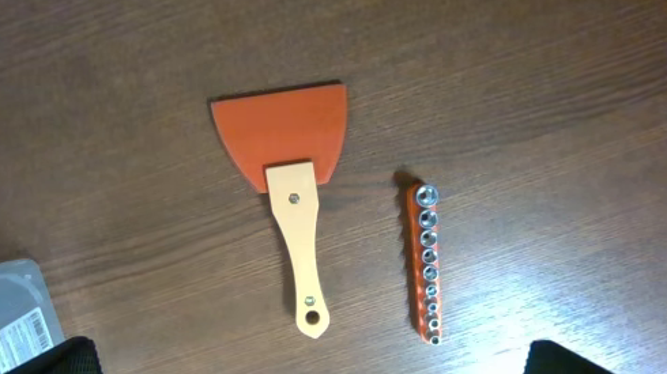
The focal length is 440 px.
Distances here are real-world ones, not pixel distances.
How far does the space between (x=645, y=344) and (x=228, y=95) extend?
15.07 inches

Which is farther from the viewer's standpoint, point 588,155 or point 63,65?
point 588,155

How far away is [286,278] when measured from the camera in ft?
1.097

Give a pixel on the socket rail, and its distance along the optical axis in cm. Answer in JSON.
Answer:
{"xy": [424, 267], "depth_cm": 33.0}

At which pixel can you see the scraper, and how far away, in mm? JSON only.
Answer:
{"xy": [293, 172], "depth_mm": 314}

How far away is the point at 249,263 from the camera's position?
1.087ft

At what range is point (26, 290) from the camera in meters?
0.290

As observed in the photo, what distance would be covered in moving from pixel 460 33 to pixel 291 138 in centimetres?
14.8

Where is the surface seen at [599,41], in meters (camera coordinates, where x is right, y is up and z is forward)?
(0.200, 0.110, 0.346)

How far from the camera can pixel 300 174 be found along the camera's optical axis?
0.314m

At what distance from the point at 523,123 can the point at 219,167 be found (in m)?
0.232

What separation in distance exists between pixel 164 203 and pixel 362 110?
0.537ft

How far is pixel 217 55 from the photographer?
0.322 metres

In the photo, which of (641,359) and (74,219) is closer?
(74,219)

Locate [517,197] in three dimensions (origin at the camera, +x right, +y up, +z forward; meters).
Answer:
(0.141, -0.009, 0.347)

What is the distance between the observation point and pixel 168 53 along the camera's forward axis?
31.9 centimetres

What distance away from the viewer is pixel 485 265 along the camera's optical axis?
0.347m

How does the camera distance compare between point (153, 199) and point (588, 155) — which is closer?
point (153, 199)

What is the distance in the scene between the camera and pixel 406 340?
34.5 cm
